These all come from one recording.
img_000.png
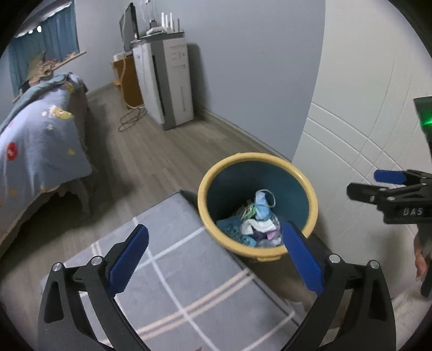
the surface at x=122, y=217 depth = 23.2 in
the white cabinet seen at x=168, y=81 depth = 30.9 in
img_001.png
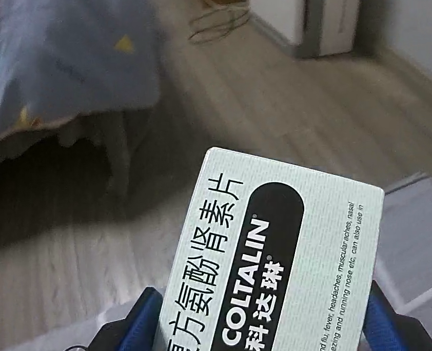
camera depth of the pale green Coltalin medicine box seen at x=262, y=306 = 3.7 in
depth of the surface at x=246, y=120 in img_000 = 30.4 in
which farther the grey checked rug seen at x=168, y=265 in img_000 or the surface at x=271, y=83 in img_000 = the surface at x=271, y=83 in img_000
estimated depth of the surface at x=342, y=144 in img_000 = 12.2 in
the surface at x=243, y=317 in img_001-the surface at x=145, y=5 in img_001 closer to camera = the surface at x=243, y=317 in img_001
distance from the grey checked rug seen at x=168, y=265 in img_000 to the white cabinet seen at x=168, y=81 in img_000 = 35.1 in
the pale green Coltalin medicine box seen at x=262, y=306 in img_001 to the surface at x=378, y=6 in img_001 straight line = 41.5 in
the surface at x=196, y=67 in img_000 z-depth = 33.2 in
